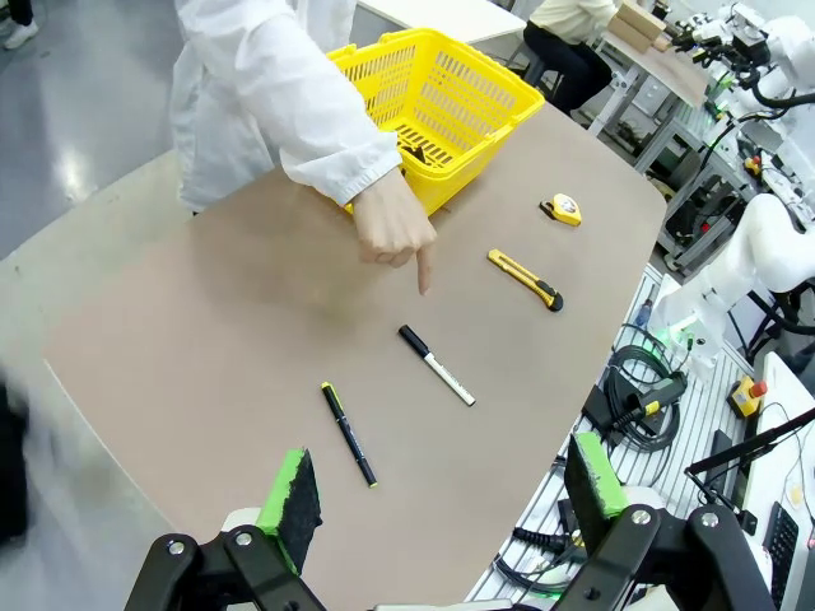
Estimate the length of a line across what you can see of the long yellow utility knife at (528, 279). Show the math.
Actual span ≈ 14.6 cm
Edge pixels: (492, 250), (562, 307)
Span in the image = √((562 - 492)² + (307 - 250)²) = 90 px
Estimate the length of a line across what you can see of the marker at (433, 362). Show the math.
Actual span ≈ 13.7 cm
Edge pixels: (402, 328), (472, 404)
Span in the image = √((472 - 402)² + (404 - 328)²) = 103 px
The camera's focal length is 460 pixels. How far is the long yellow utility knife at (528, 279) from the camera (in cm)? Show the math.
Distance = focal length × actual span / span in the image = 460 × 14.6 / 90 = 74.6 cm
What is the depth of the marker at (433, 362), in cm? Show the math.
Distance = focal length × actual span / span in the image = 460 × 13.7 / 103 = 61.2 cm
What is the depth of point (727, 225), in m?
2.237
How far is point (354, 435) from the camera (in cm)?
51.8
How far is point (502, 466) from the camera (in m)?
0.564
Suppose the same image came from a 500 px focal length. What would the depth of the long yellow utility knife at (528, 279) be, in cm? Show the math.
Distance = focal length × actual span / span in the image = 500 × 14.6 / 90 = 81.1 cm
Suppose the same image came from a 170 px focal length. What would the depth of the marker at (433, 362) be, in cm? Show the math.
Distance = focal length × actual span / span in the image = 170 × 13.7 / 103 = 22.6 cm
